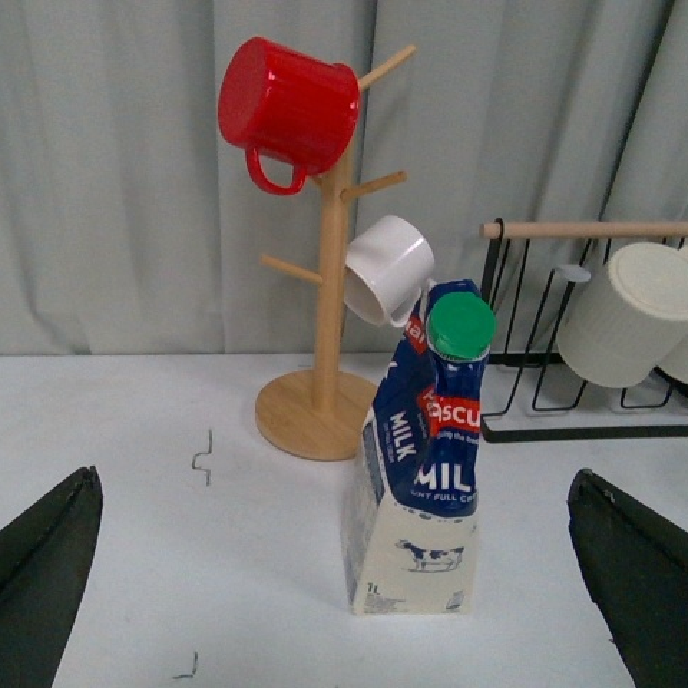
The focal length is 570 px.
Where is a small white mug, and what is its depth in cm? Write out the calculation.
Location: (389, 258)
Endpoints: (361, 317), (409, 222)
Apparent span = sqrt((409 - 361)**2 + (317 - 222)**2) = 106 px
True span ~ 8.6 cm
Depth = focal length * true span / apparent span = 570 * 8.6 / 106 = 46.2 cm
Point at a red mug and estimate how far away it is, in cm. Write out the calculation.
Location: (287, 103)
Endpoints: (261, 188), (305, 54)
Apparent span = sqrt((305 - 261)**2 + (188 - 54)**2) = 141 px
True span ~ 8.3 cm
Depth = focal length * true span / apparent span = 570 * 8.3 / 141 = 33.6 cm
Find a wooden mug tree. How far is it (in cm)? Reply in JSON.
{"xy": [311, 409], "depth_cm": 51.7}
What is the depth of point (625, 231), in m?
0.473
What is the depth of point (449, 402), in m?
0.265
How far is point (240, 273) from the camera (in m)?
0.541
